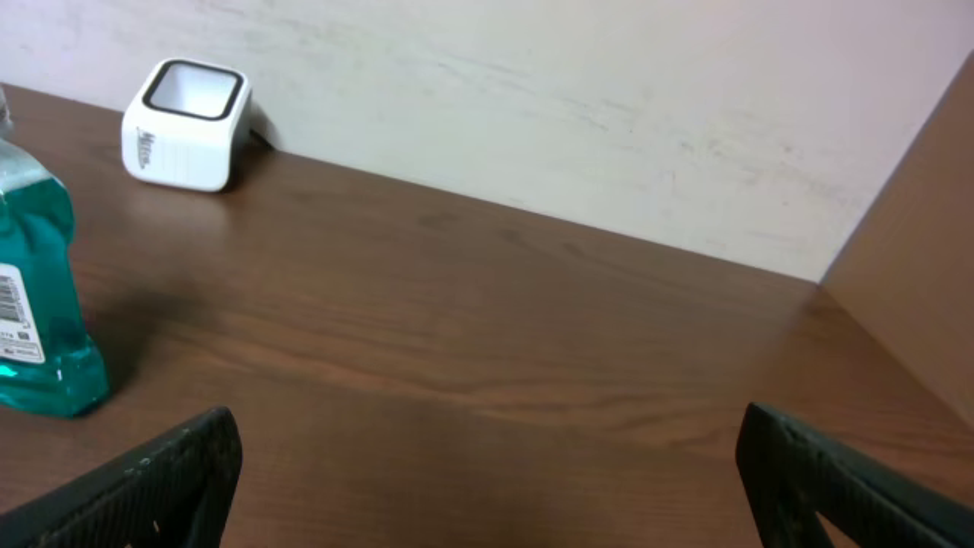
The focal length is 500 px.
The bottle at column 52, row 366, left or right of the fingertips, and how much, in centimetres? Round it. Say it as you would aloud.
twenty centimetres to the left
would 30 centimetres of forward travel leave the gripper short of the bottle
True or false?
false
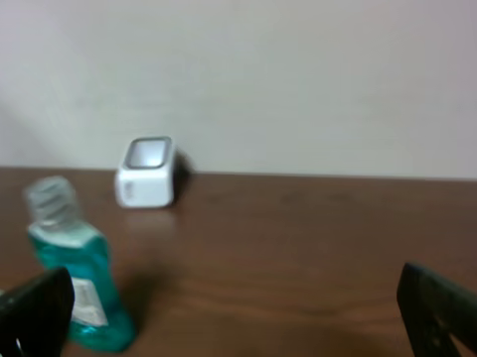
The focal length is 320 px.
The bottle at column 70, row 243, left or right of the fingertips, and how much, in centimetres? Round it. Say it as you would aloud.
twelve centimetres to the left
would 8.1 centimetres of forward travel leave the gripper short of the bottle at column 70, row 243
True or false?
true
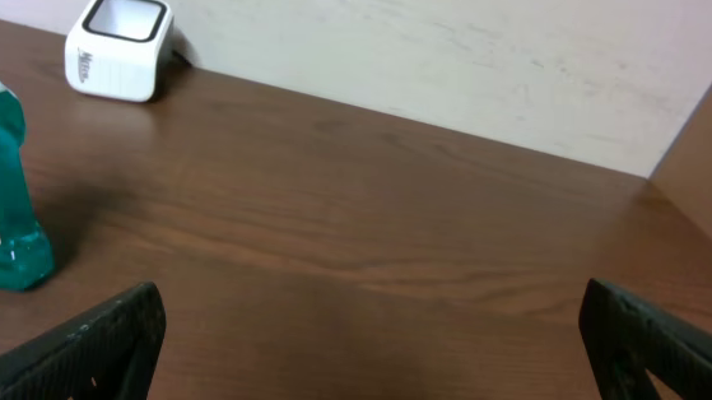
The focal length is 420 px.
The bottle, left or right of the fingertips, and how much, in centimetres? Round it. Say it as you would aloud.
twenty centimetres to the left
would 30 centimetres of forward travel leave the gripper short of the bottle
True or false?
false
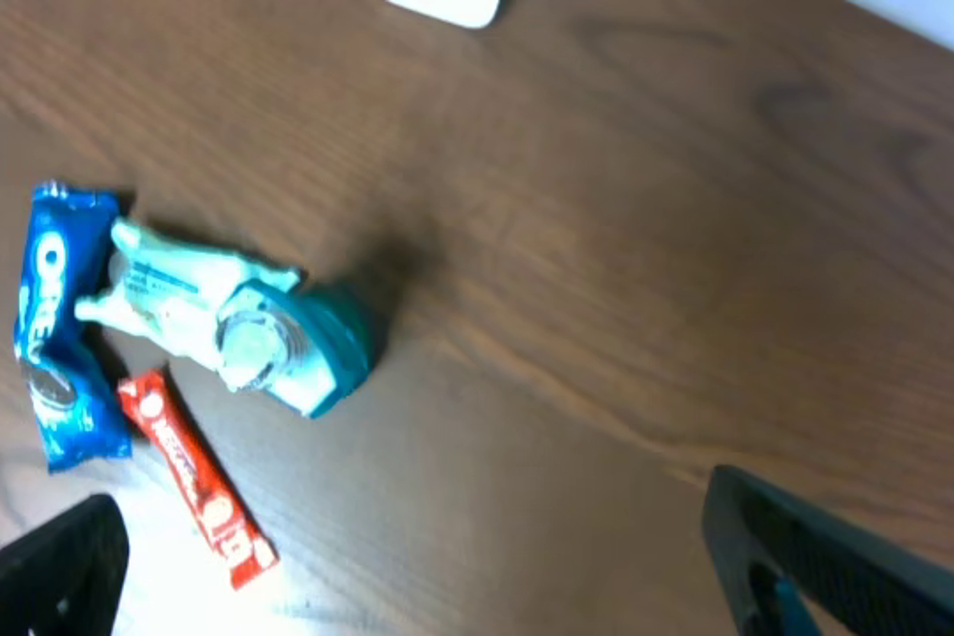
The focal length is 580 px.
The blue Oreo pack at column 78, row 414, left or right of the fingertips, and how much, in centimetres? Round it. Say it as you would aloud.
twenty-one centimetres to the left
would 10 centimetres of forward travel leave the gripper short of the blue Oreo pack
True or false?
true
